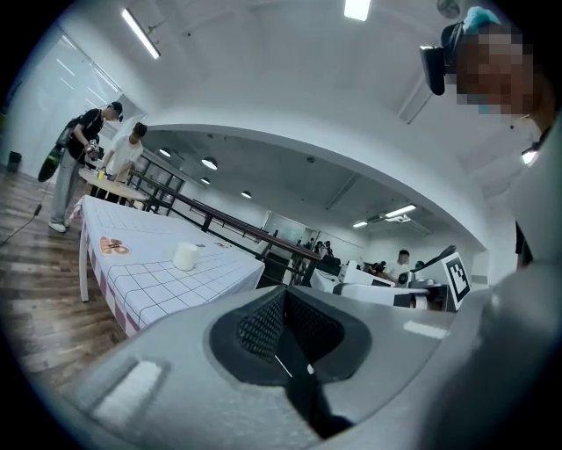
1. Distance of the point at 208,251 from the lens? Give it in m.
0.775 meters
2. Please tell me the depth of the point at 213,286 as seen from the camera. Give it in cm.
43.4 centimeters
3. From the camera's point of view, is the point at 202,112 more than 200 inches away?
no
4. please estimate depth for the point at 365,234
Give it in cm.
565.8 centimeters
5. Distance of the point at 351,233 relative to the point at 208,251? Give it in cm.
619.2 centimeters
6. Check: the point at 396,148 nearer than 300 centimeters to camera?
yes
